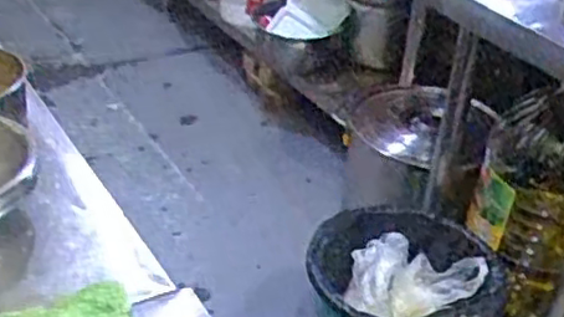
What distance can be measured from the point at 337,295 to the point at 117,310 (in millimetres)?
936

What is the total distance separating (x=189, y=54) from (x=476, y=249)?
1648 millimetres

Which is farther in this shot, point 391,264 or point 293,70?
point 293,70

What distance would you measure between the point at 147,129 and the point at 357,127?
2.798ft

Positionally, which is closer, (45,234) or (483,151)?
(45,234)

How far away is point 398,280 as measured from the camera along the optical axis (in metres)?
1.554

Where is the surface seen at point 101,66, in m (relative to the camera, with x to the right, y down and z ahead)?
(-0.620, -0.315, 2.796)

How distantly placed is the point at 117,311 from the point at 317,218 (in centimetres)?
167.5

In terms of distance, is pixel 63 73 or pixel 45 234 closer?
pixel 45 234

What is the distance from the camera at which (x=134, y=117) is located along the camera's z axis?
2600mm

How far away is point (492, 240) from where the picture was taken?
5.179 feet

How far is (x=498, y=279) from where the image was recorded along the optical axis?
1.522 m

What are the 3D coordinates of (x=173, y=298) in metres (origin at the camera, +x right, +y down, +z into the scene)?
(-0.091, 0.118, 0.676)

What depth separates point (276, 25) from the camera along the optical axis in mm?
2718

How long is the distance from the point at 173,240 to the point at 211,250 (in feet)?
0.337

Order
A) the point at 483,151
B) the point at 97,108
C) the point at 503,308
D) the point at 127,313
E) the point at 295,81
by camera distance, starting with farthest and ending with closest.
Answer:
the point at 295,81
the point at 97,108
the point at 483,151
the point at 503,308
the point at 127,313

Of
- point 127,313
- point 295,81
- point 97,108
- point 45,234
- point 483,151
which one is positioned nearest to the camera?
point 127,313

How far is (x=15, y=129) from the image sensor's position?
0.806m

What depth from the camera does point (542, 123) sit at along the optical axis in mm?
1514

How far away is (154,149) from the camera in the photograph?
243.4cm

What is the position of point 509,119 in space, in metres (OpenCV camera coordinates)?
(0.447, -0.075, 1.601)

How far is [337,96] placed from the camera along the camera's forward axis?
2.899 m

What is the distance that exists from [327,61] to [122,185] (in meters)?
0.898
